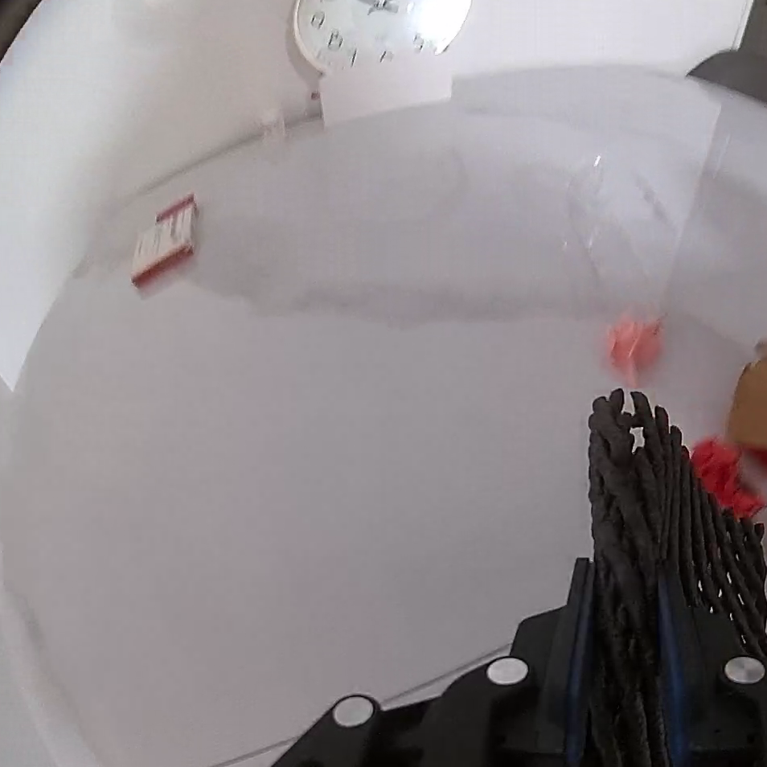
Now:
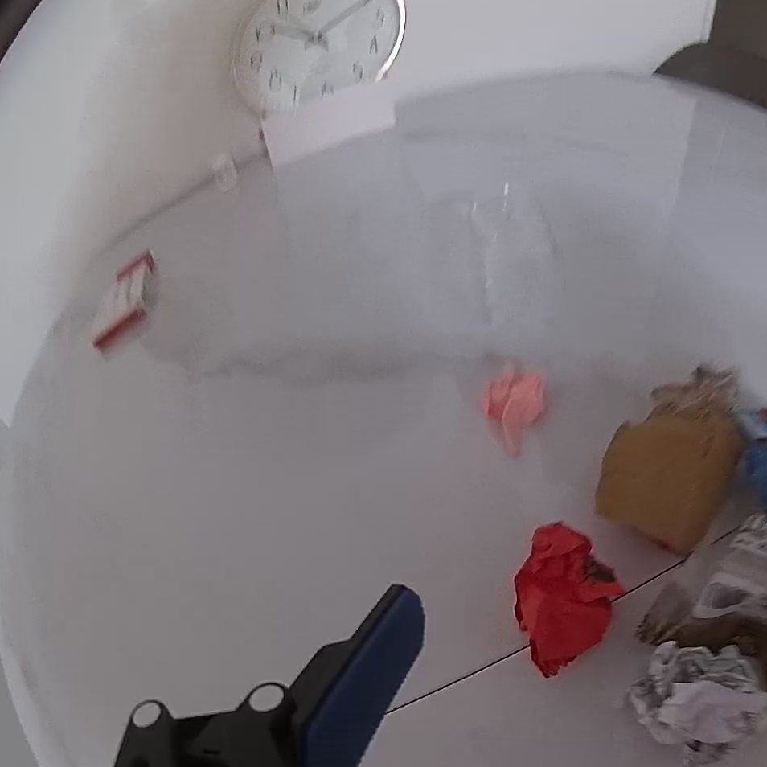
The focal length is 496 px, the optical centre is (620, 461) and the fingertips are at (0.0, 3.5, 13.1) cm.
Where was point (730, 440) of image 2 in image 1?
out of view
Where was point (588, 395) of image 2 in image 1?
[697, 345]
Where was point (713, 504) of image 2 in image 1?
out of view
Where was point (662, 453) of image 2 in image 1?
out of view
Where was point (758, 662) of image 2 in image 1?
out of view
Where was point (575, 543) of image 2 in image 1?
[730, 457]
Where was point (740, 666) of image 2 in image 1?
out of view
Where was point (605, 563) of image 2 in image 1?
[747, 480]
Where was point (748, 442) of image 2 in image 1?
out of view
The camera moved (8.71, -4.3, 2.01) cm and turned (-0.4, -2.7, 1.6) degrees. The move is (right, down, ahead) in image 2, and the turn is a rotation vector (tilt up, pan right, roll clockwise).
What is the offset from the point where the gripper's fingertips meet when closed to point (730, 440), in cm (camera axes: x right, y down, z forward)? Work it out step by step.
Match in image 1: out of view, so can't triangulate
Estimated depth ≈ 26.6 cm
Right of the camera = (x - centre x) × depth / focal length = (730 - 620) × 26.6 / 496 = 5.9 cm
Down from the camera = (y - centre y) × depth / focal length = (440 - 461) × 26.6 / 496 = -1.1 cm
From the fingertips = (right, down, depth) - fingertips = (5.9, -1.1, 26.6) - (0.0, 3.5, 13.1) = (5.9, -4.6, 13.5) cm
Would closing now pinch that exact spot? no
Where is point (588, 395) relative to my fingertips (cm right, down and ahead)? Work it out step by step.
Match in image 1: (697, 345)
Lens distortion: small
With the camera's turn undone = (697, 345) rotated by (0.4, 2.7, -1.6) degrees = (718, 338)
Parallax in x = 718 - 588 = 130 px
Pixels from centre = 718 - 620 = 98 px
Depth = (focal length × move right - pixels from centre × move ahead) / parallax = (496 × 8.71 - 98 × 2.01) / 130 = (4320.16 - 196.98) / 130 = 4123.18 / 130 = 31.7 cm
Right of the camera = (x - centre x) × depth / focal length = (588 - 620) × 31.7 / 496 = -2.0 cm
Down from the camera = (y - centre y) × depth / focal length = (395 - 461) × 31.7 / 496 = -4.2 cm
From the fingertips = (right, down, depth) - fingertips = (-2.0, -4.2, 31.7) - (0.0, 3.5, 13.1) = (-2.0, -7.7, 18.6) cm
Would closing now pinch that exact spot? no
